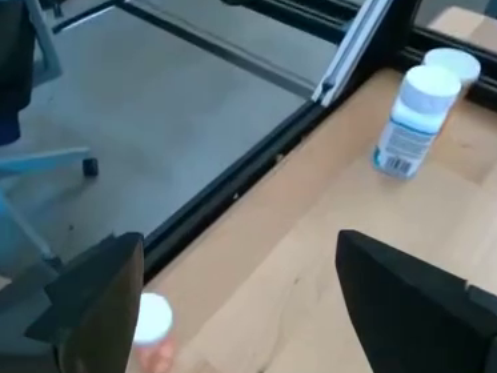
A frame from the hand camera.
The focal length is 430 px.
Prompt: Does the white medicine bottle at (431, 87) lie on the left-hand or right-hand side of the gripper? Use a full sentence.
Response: The white medicine bottle at (431, 87) lies to the gripper's right.

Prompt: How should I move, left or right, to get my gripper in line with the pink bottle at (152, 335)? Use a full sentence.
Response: Relative to the gripper, the pink bottle at (152, 335) is on the left.

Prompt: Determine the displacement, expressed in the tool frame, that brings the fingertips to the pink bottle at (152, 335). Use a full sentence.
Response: You'd move 3.7 centimeters to the left, 9.4 centimeters down and 8.0 centimeters forward.

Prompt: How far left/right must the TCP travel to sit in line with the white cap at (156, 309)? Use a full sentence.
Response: Lining my fingers up with the white cap at (156, 309) takes a sideways move of 3.6 centimeters to the left.

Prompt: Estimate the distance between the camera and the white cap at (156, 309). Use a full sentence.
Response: The picture puts the white cap at (156, 309) at a depth of 22.4 centimeters.

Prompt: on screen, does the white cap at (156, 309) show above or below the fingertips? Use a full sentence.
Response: The white cap at (156, 309) appears below the fingertips in the photo.

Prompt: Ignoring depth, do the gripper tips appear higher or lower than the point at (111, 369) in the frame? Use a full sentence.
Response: In the frame, the gripper tips appear higher than the point at (111, 369).

